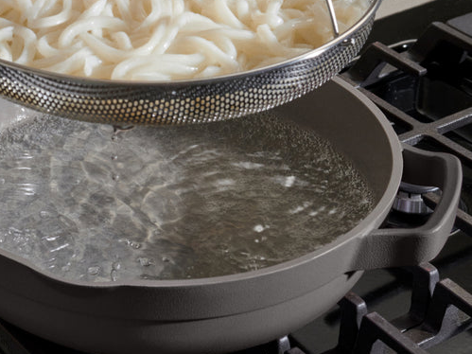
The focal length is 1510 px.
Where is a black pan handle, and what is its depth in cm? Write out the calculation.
Pixel: (426, 233)
Edge pixels: (385, 267), (453, 156)
Size in pixels = √((453 - 385)² + (267 - 156)²) = 130 px
True size ≈ 6.2 cm
Distance from the camera = focal length × true size / size in pixels = 1510 × 6.2 / 130 = 72.0 cm
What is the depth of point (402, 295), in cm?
83.1
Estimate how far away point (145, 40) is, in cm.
79.5
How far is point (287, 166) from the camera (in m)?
0.844
